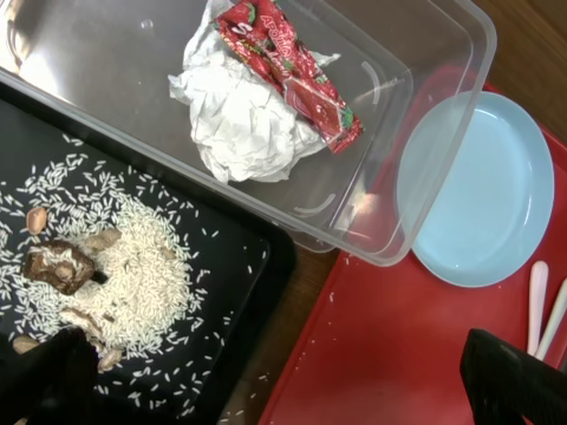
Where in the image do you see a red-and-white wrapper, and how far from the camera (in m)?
(291, 65), 0.29 metres
